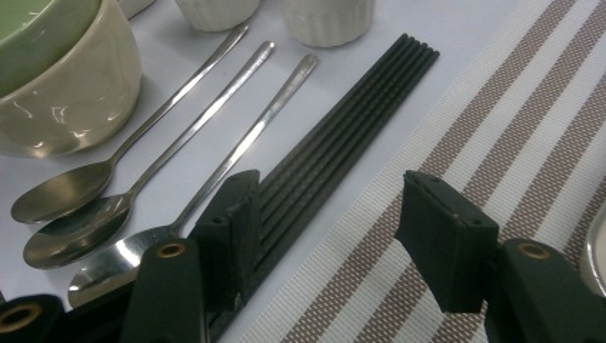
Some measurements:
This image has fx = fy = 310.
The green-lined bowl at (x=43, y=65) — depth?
The estimated depth of the green-lined bowl at (x=43, y=65) from the camera is 0.134 m.
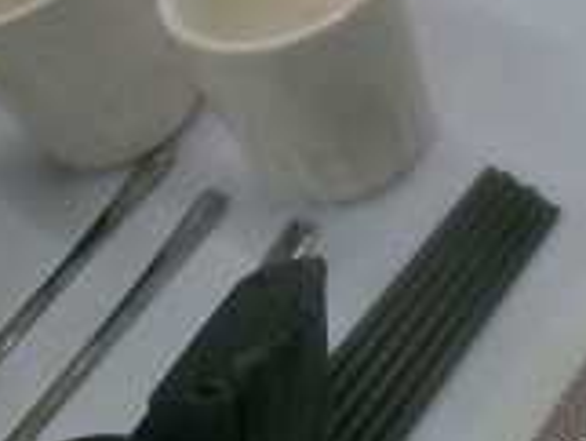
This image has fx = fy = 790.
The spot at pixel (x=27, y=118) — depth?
The estimated depth of the spot at pixel (x=27, y=118) from the camera is 0.276 m.
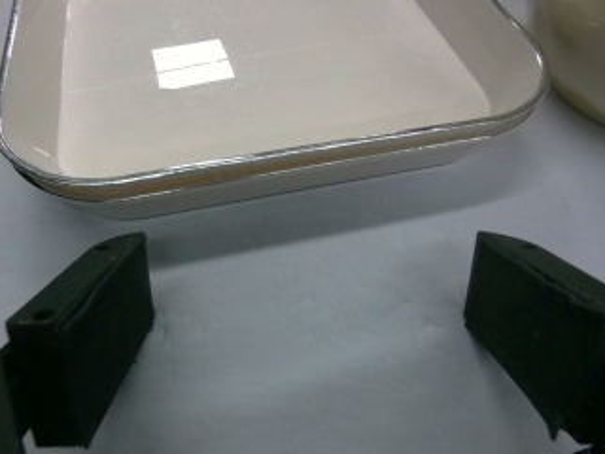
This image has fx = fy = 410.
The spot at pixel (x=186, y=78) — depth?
The estimated depth of the spot at pixel (x=186, y=78) from the camera is 0.139 m.
